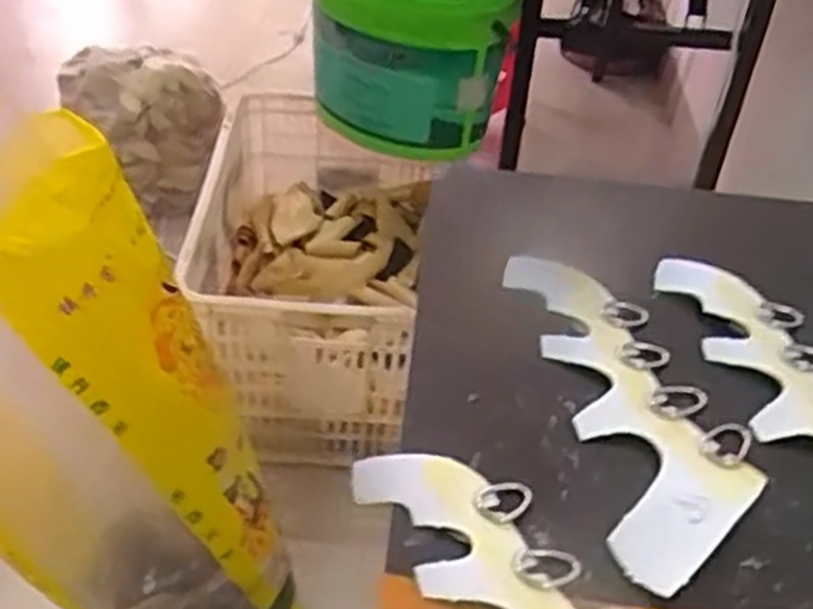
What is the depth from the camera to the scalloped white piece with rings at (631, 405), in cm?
45.8
